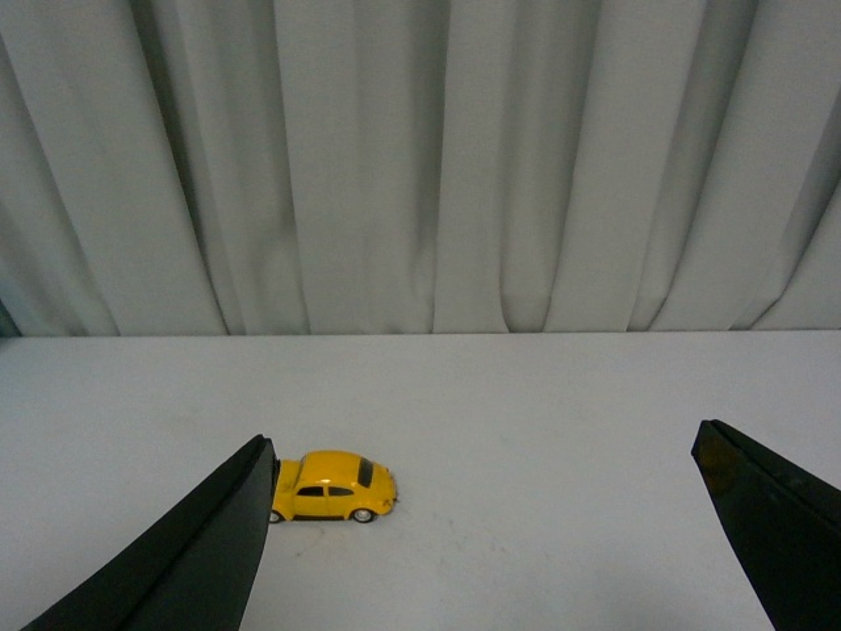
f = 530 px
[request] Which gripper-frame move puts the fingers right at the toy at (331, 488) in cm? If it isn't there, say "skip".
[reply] left by 7.4 cm, then down by 22.7 cm, then forward by 19.3 cm
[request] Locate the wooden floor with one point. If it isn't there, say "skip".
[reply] skip
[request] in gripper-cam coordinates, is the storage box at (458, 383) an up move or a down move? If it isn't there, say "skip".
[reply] skip
